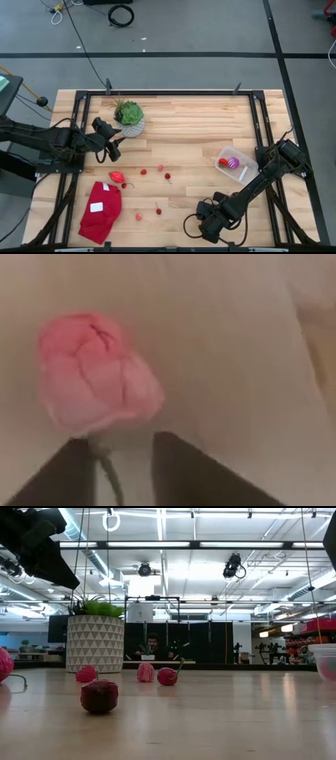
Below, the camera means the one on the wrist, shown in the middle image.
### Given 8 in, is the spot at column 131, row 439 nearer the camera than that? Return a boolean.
True

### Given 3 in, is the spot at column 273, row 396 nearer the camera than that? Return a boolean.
False

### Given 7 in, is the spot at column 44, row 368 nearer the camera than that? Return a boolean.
True

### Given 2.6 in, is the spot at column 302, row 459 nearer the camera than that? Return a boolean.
False

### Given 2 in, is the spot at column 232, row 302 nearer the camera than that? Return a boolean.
False

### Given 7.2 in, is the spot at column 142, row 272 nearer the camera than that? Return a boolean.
True

